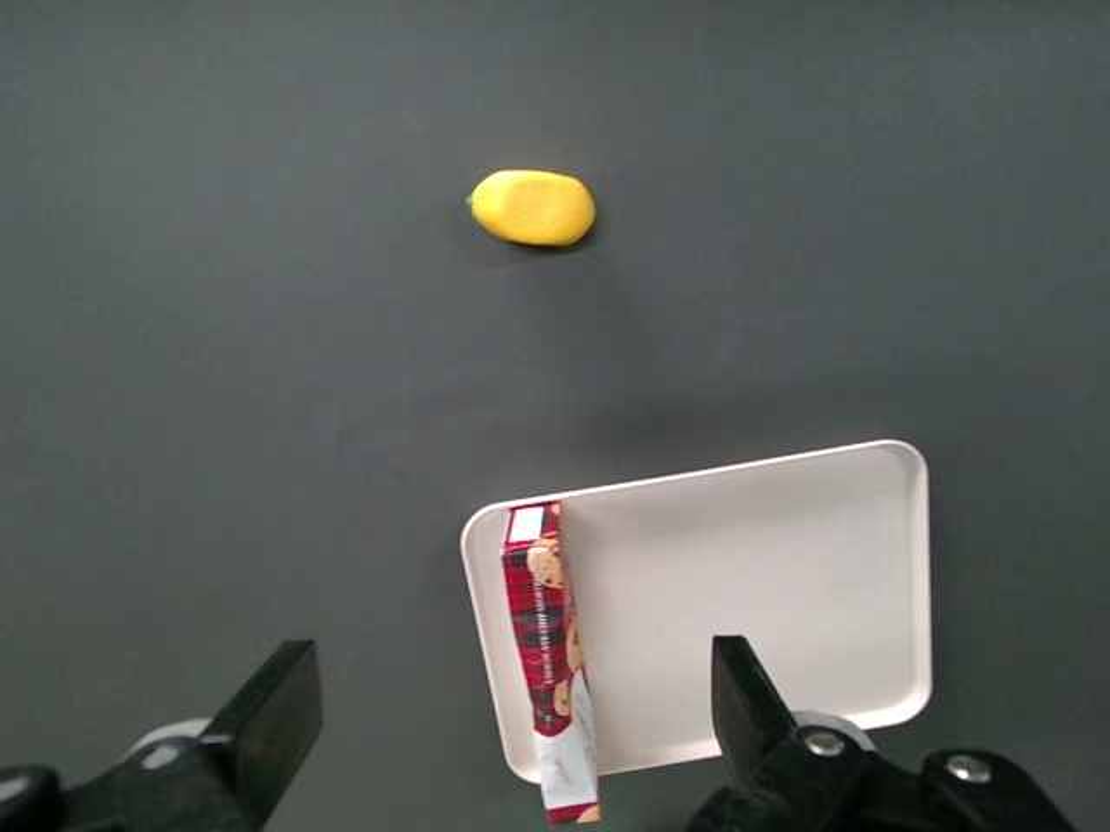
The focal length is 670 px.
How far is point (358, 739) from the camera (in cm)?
58.0
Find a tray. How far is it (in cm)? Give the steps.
Position in the image: (791, 553)
Endpoints: (483, 649), (928, 577)
Size in the image = sqrt((928 - 483)**2 + (649 - 577)**2) = 451 px
Actual size ~ 37.9 cm
Distance from the camera = focal length * actual size / size in the image = 670 * 37.9 / 451 = 56.3 cm
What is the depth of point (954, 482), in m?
0.549
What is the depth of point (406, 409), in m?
0.516
